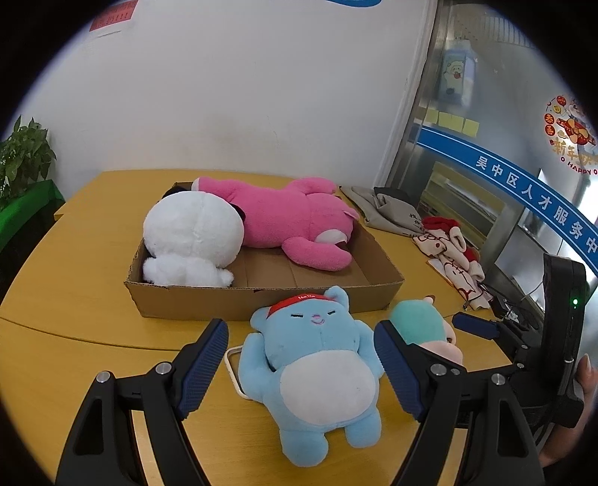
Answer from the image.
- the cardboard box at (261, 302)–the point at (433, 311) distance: 259 mm
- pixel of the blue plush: (318, 374)
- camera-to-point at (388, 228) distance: 741 mm
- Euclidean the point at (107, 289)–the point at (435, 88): 1419 mm
